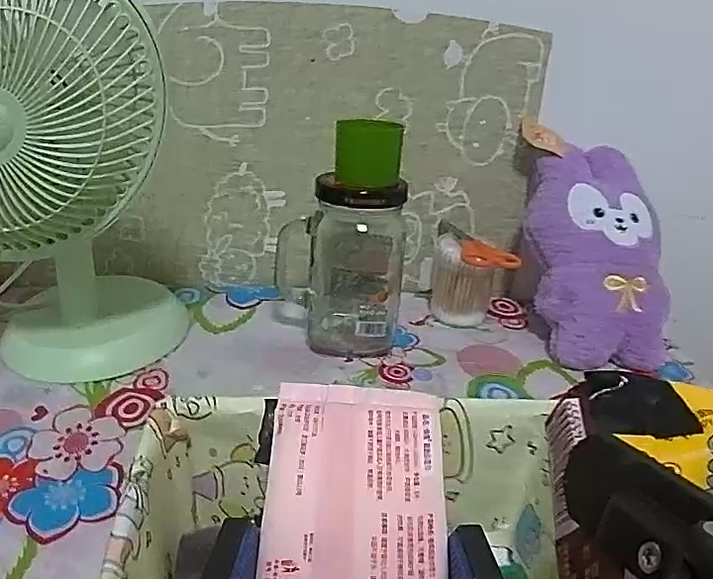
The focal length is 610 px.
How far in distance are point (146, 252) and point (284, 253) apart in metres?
0.144

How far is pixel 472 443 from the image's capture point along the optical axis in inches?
10.90

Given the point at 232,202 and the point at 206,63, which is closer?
the point at 206,63

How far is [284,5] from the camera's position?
517 mm

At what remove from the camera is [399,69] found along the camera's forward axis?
1.802ft

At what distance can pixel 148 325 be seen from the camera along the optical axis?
49.1 cm

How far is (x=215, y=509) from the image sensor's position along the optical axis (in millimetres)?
277

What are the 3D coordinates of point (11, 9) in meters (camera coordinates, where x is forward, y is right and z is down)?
(0.293, -0.200, -0.175)

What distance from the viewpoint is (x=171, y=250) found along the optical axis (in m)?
0.601

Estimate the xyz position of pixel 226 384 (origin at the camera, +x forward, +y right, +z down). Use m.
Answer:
(0.452, -0.099, 0.071)

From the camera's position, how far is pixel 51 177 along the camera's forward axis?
1.118 feet

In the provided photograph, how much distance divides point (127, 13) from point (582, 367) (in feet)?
1.465

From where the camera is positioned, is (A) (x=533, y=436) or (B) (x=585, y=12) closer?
(A) (x=533, y=436)

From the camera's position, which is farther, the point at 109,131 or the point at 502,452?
the point at 109,131

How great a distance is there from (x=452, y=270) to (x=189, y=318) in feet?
0.789

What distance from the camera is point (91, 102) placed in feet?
1.088

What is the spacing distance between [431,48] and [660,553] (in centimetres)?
53.8
